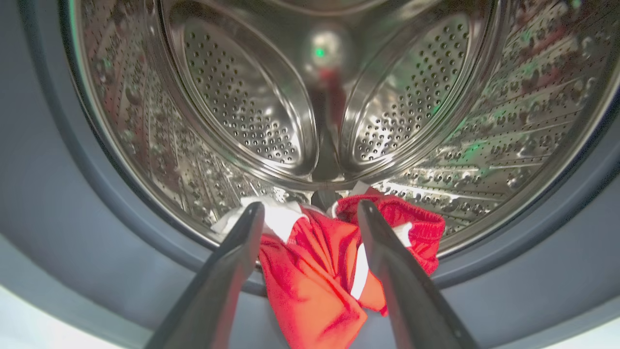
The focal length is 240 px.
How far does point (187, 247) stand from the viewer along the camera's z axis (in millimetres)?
207

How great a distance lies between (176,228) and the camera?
20.7 cm

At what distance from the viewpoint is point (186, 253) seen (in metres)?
0.203

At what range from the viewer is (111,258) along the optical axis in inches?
5.55

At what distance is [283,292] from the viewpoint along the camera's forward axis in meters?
0.167

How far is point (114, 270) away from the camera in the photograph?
0.139 m

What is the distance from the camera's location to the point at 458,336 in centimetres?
5.0

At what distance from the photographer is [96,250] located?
13.3cm

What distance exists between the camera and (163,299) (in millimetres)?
159
